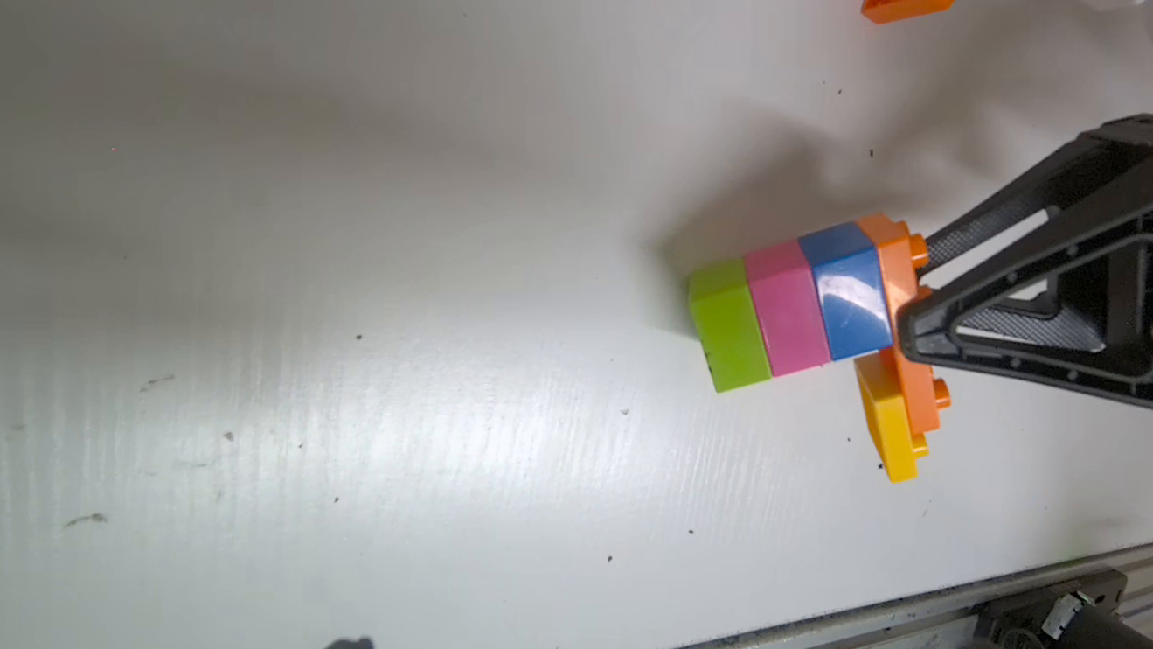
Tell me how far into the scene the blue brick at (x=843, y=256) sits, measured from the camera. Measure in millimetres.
182 millimetres

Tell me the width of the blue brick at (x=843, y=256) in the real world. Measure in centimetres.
2.1 centimetres

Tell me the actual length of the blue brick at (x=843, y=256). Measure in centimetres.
4.0 centimetres

